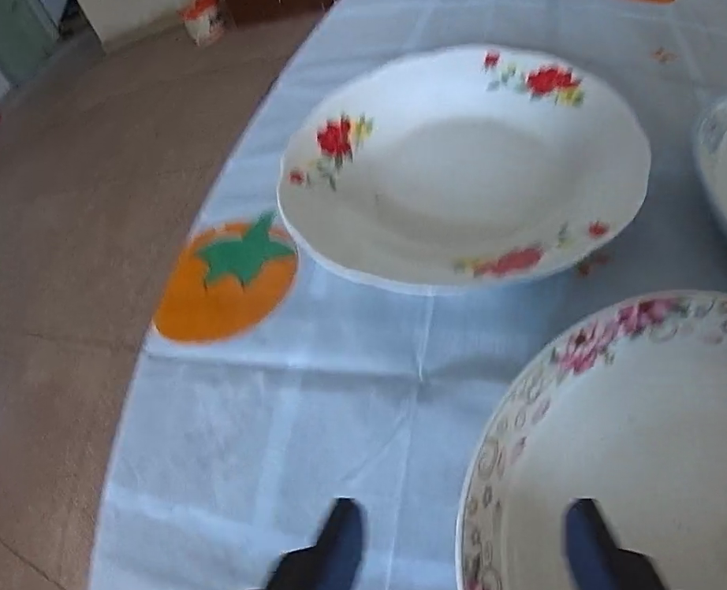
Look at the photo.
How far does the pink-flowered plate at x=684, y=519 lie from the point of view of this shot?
It's roughly 5.2 inches from the lens.
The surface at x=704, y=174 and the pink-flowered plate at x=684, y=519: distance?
roughly 6.0 inches
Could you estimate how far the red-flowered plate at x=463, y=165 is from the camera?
Approximately 9.8 inches.
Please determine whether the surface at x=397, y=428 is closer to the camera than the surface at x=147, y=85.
yes
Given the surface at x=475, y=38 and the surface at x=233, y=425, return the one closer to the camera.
It's the surface at x=233, y=425.
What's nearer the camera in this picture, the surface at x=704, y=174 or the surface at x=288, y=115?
Should be the surface at x=704, y=174.
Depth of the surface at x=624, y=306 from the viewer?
Approximately 5.9 inches.
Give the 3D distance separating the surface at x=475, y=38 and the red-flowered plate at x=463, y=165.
Roughly 6.0 inches.
